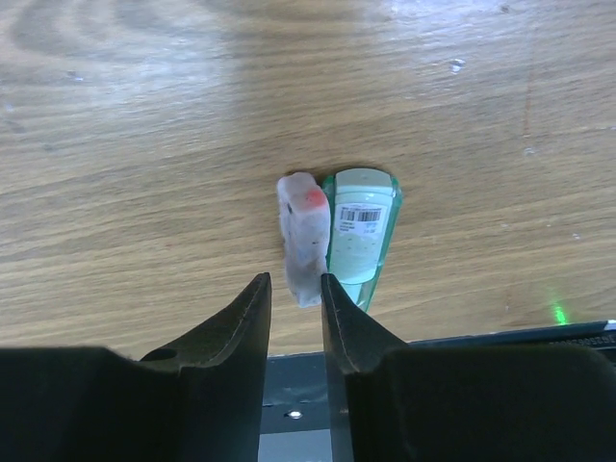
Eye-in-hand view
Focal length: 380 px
the whitish block seen at (x=305, y=240) from gripper fingertips: 30 millimeters
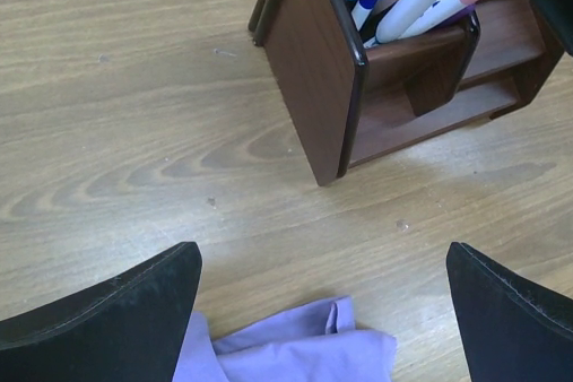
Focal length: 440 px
the purple cloth seen at (x=315, y=372) from gripper fingertips: 179 millimeters
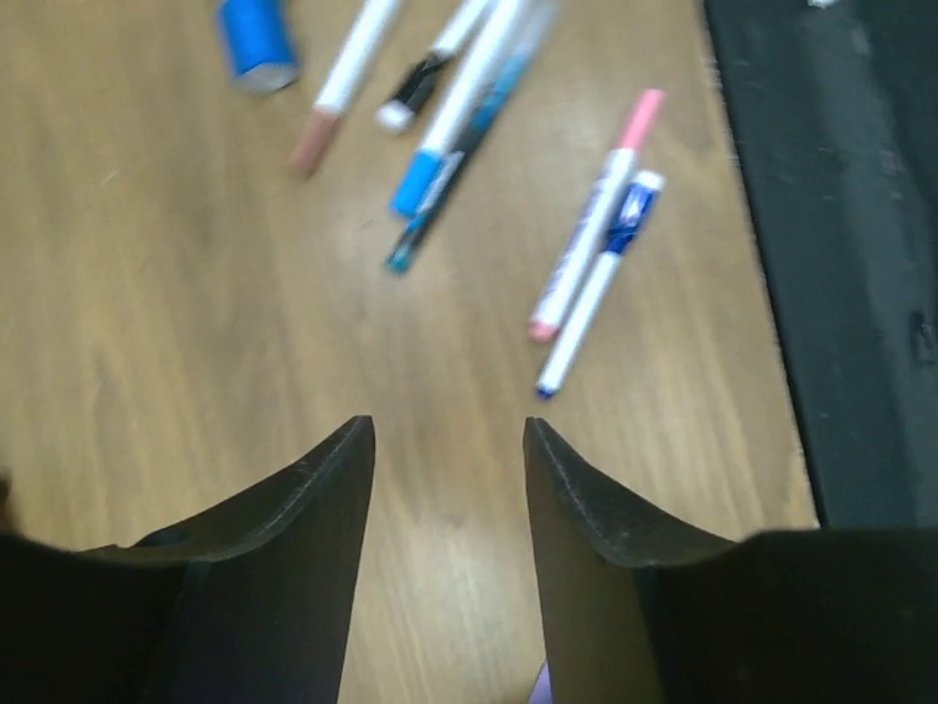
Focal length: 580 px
the pink-capped marker seen at (x=595, y=220) from gripper fingertips: 148 millimeters
